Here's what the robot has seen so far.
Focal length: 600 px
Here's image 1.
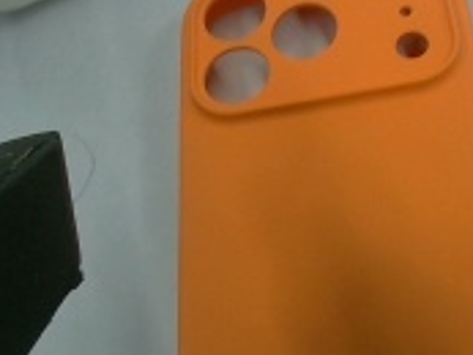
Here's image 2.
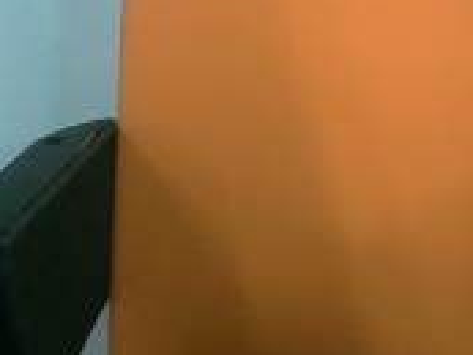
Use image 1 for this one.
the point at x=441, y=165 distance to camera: 4.9 in.
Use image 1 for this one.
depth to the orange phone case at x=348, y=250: 4.9 in.
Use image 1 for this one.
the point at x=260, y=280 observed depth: 5.1 in.
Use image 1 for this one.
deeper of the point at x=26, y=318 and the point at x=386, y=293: The point at x=386, y=293.
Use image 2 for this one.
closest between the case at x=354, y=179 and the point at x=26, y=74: The case at x=354, y=179.
